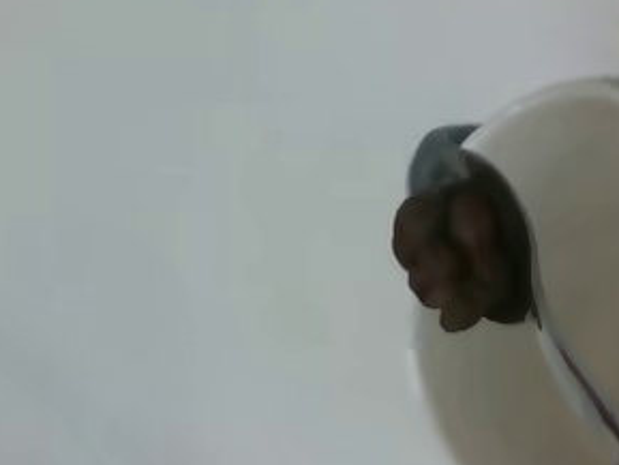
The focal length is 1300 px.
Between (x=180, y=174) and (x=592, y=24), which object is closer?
(x=592, y=24)

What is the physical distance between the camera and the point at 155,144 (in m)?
0.539

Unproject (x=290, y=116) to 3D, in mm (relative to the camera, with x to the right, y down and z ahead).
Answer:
(-7, -40, 455)

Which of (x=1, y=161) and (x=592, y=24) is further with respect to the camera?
(x=1, y=161)

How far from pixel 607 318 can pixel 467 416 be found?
38mm

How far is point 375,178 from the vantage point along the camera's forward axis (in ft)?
1.356

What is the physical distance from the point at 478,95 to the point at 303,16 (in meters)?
0.097

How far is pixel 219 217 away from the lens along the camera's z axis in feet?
1.616

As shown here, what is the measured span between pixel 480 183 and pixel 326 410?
24.6 centimetres

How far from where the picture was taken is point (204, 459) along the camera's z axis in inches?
19.42

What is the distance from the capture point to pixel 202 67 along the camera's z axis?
50.9cm

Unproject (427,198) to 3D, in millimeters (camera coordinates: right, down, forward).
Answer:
(17, -5, 197)

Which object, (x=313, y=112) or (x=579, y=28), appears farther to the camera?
(x=313, y=112)

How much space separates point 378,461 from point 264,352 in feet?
0.239

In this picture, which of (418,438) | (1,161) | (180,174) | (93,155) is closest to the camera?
(418,438)

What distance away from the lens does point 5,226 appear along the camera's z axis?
0.676m

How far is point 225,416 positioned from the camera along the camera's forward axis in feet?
1.579

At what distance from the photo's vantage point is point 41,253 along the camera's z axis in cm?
63.4

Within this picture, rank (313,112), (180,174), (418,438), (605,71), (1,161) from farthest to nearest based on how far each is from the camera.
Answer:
1. (1,161)
2. (180,174)
3. (313,112)
4. (418,438)
5. (605,71)

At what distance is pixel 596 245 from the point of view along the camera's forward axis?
25.2 cm

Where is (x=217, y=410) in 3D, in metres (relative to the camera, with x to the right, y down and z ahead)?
(-0.034, 0.067, 0.486)

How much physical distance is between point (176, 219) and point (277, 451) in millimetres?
114

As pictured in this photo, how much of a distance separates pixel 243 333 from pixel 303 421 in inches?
1.91
